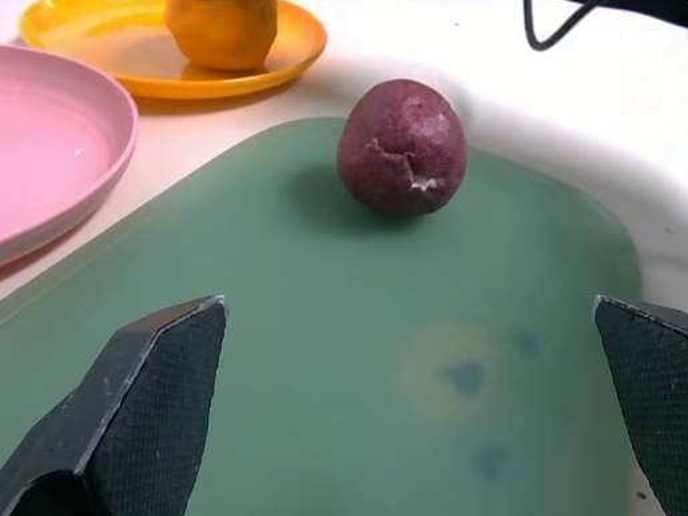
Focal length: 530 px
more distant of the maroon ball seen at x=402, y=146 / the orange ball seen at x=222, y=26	orange ball
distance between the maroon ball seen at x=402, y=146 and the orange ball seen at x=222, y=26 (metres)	0.174
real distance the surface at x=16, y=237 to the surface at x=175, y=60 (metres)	0.214
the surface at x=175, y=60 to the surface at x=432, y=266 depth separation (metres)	0.141
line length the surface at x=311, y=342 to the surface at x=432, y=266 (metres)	0.068
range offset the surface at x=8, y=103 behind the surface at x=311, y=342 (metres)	0.110
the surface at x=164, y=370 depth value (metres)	0.075
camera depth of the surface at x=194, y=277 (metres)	0.215
